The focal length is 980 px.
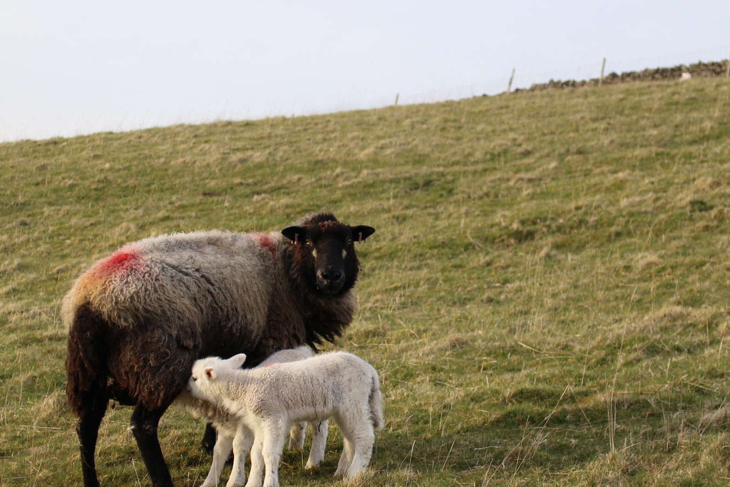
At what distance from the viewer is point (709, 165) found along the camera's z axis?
23.4m

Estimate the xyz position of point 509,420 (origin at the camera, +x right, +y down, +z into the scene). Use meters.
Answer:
(1.53, 1.88, 10.34)

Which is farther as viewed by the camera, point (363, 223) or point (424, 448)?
point (363, 223)

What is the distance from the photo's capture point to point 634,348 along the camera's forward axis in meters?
12.8

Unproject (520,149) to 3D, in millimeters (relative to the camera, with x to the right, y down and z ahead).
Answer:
(4365, -2640, 27472)

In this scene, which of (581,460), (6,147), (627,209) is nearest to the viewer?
(581,460)

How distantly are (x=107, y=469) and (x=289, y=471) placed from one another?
1970mm

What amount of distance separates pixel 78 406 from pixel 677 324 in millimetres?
8331

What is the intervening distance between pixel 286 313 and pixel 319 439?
1.90m

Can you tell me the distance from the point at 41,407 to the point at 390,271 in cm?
782

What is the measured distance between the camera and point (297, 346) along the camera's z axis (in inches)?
426

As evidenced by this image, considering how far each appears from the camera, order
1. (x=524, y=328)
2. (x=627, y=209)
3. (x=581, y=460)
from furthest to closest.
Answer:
(x=627, y=209)
(x=524, y=328)
(x=581, y=460)

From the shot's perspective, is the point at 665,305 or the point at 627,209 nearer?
the point at 665,305

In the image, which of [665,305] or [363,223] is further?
[363,223]

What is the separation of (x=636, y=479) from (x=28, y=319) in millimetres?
11611

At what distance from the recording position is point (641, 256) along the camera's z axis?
1744cm

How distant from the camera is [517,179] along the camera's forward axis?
2416 centimetres

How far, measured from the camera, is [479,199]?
75.4 feet

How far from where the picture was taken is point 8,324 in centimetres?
1639

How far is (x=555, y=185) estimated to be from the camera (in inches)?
919

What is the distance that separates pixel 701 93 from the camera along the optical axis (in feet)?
109

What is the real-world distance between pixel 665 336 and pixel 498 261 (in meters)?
5.56

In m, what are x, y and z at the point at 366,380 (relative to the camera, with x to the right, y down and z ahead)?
(0.02, 1.29, 9.20)
